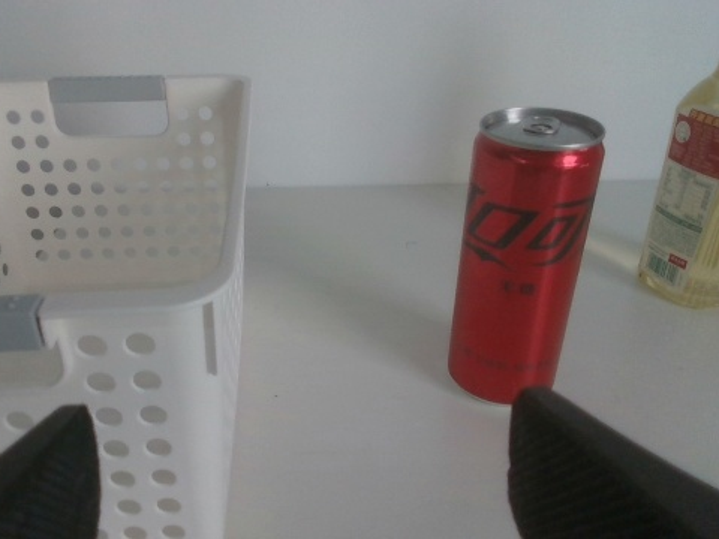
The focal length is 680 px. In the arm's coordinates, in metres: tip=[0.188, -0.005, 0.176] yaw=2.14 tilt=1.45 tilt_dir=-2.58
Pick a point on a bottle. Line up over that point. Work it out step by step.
Bottle: pixel (706, 238)
Spot straight below the gripper: below the picture
Gap right in the picture ≈ 0.263 m
Gap up in the picture ≈ 0.297 m
Picture right, in the arm's axes = (cos(yaw), sin(yaw)) = (cos(2.14), sin(2.14)) = (-0.539, 0.842)
Picture up, in the arm's axes = (-sin(yaw), cos(yaw)) = (-0.842, -0.539)
Move = gap right × picture right + gap up × picture up = 0.263 × (-0.539, 0.842) + 0.297 × (-0.842, -0.539) = (-0.392, 0.061) m
Target = tip + move = (0.188, -0.005) + (-0.392, 0.061) = (-0.204, 0.056) m
Distance to move = √((-0.392)² + 0.061²) = 0.397 m
Lined up before moving (within 0.02 m)? 0.397 ≥ 0.02, so no
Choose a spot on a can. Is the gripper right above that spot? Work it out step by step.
Can: pixel (537, 151)
Spot straight below the gripper: below the picture
Gap right in the picture ≈ 0.103 m
Gap up in the picture ≈ 0.188 m
Picture right, in the arm's axes = (cos(yaw), sin(yaw)) = (cos(2.14), sin(2.14)) = (-0.539, 0.842)
Picture up, in the arm's axes = (-sin(yaw), cos(yaw)) = (-0.842, -0.539)
Move = gap right × picture right + gap up × picture up = 0.103 × (-0.539, 0.842) + 0.188 × (-0.842, -0.539) = (-0.214, -0.015) m
Target = tip + move = (0.188, -0.005) + (-0.214, -0.015) = (-0.026, -0.020) m
Distance to move = √((-0.214)² + (-0.015)²) = 0.215 m
Lined up (within 0.02 m)? 0.215 ≥ 0.02, so no
